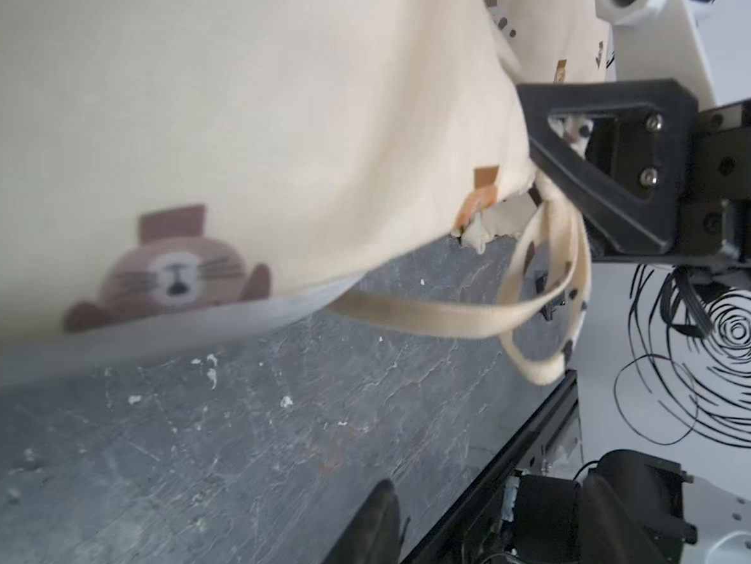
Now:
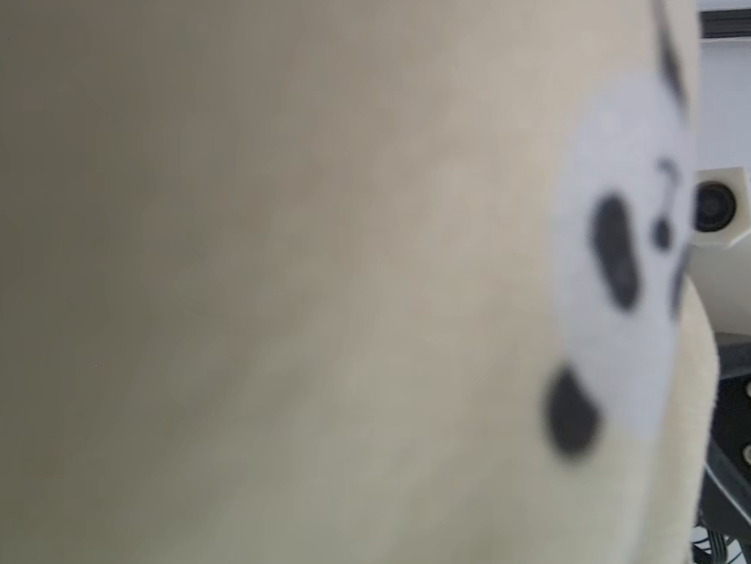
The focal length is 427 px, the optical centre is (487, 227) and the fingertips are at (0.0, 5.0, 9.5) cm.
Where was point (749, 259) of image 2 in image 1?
[676, 20]
